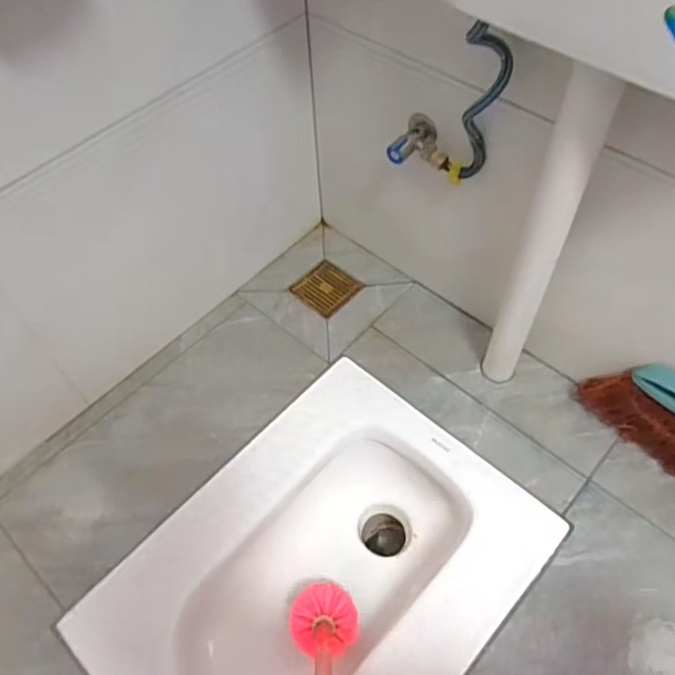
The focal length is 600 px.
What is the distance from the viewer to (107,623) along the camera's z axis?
2.528 ft

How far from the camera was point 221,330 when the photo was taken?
1.029 meters

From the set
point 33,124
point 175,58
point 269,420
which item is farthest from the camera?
point 269,420

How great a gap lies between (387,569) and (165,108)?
0.734 m

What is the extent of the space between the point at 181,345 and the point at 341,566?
440 millimetres

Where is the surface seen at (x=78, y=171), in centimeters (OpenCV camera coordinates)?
(-30.7, -19.7, 71.5)

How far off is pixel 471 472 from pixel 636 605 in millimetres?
256

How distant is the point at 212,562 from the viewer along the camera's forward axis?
0.811 meters

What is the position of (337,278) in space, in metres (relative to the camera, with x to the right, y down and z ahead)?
(-0.001, -0.107, 1.091)

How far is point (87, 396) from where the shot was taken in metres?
0.930

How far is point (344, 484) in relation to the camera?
3.111 ft

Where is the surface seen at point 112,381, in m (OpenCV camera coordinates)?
(-0.354, 0.070, 0.949)

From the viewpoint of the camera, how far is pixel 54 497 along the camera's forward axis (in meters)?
0.877

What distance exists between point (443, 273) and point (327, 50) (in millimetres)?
392

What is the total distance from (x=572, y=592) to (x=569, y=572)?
2.4 centimetres

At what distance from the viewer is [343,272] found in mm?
1104

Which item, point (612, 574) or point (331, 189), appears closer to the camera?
point (612, 574)

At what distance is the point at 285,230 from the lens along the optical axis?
1079 mm

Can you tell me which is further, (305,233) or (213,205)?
(305,233)

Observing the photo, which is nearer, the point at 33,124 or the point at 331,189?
the point at 33,124

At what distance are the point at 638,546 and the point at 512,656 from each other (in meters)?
0.227

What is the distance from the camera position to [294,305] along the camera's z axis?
3.474 ft

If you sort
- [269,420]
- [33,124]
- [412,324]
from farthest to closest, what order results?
[412,324] → [269,420] → [33,124]
